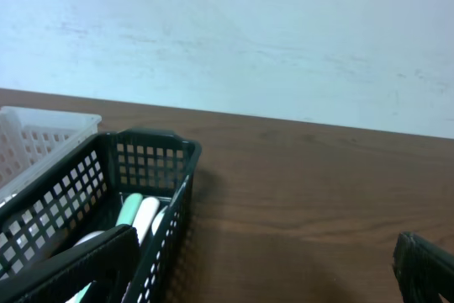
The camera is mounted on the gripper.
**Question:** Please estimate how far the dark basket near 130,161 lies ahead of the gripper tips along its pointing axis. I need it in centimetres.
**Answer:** Still 22.4 cm.

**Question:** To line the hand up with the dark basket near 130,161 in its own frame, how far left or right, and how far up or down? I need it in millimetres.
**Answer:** It's 164 mm to the left and 79 mm down in the gripper's frame.

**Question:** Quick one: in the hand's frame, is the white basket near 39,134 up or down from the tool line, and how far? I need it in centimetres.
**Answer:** The gripper should go 5.2 cm down.

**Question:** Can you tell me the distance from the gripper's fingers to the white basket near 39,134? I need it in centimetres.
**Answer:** 37.8 cm in a straight line.

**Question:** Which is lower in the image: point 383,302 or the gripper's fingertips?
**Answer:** Point 383,302 is lower in the image.

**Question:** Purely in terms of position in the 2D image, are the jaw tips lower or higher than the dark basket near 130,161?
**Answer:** The jaw tips are lower in the 2D image.

